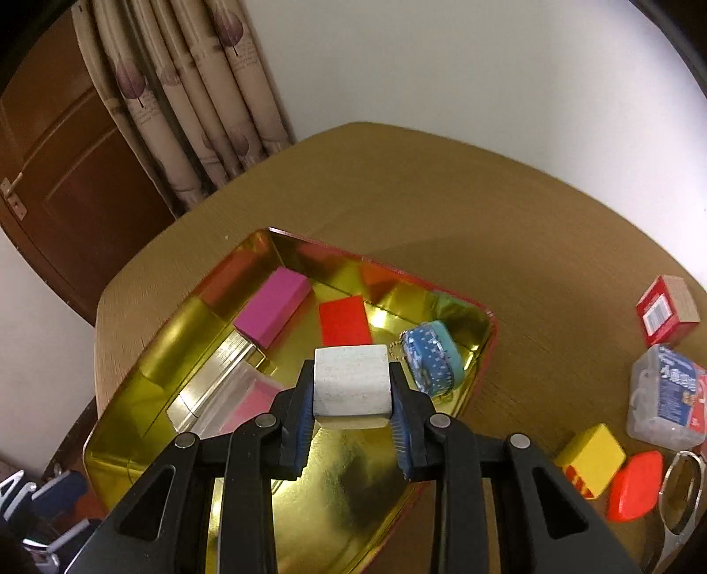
measured depth of the gold tin tray at <145, 424>: 0.157 metres.
range offset point <180, 204> behind the white block at <352, 385>: 0.510 metres.
point <347, 243> distance from viewpoint: 0.237 metres.
viewer distance to point <500, 167>: 0.279 metres.
depth order point <470, 277> vs point <206, 469> - farther: Point <470, 277>.
